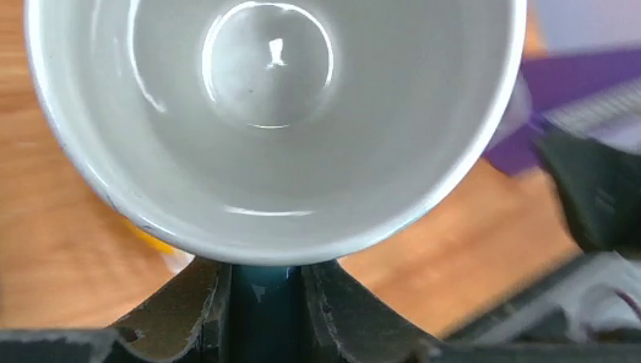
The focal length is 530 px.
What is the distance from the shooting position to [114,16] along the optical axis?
0.316 feet

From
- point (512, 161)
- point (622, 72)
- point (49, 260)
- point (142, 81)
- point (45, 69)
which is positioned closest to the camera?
point (45, 69)

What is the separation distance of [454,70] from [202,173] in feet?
0.168

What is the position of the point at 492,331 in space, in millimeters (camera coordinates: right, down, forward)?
(171, 152, 553)

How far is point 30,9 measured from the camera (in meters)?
0.077

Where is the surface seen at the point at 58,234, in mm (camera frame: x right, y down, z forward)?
(-159, 32, 307)

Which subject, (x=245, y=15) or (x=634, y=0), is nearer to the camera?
(x=245, y=15)

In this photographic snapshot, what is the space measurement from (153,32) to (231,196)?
0.128ft

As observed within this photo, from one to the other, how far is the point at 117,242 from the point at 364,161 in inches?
10.57

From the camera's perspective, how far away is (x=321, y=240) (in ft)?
0.290

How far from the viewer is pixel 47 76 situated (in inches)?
3.13

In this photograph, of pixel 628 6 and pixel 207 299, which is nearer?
pixel 207 299

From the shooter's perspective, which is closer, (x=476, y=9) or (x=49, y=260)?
(x=476, y=9)

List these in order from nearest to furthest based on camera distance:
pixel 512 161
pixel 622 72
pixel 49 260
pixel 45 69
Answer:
pixel 45 69 < pixel 49 260 < pixel 622 72 < pixel 512 161

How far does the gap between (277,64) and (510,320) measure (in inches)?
20.57

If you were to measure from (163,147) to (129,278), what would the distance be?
0.837ft

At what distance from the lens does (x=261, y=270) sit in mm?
107

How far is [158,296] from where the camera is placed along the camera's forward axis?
0.299 feet

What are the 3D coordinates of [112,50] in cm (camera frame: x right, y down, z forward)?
(-4.0, -2.5, 9.7)

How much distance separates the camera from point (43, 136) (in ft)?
1.019

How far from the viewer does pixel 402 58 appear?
0.356 feet

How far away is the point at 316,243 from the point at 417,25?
0.158 ft

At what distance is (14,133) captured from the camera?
0.300m
